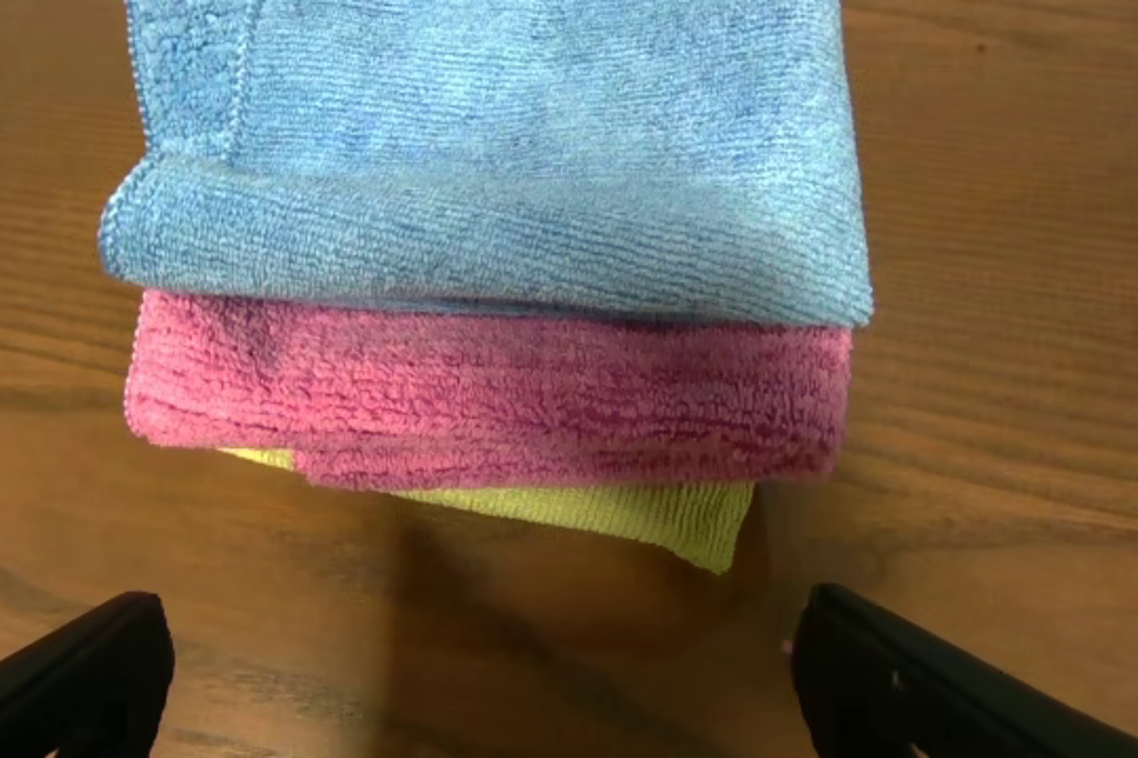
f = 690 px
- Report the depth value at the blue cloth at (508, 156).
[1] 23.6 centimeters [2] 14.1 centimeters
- 2
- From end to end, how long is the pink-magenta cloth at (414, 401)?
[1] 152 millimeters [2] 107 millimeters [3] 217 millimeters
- 1
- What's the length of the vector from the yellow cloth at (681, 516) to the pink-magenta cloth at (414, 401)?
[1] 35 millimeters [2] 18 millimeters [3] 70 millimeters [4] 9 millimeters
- 3
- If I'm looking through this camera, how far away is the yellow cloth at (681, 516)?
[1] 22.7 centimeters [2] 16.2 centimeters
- 2
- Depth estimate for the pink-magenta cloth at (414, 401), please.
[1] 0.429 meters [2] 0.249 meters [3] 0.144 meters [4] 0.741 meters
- 3
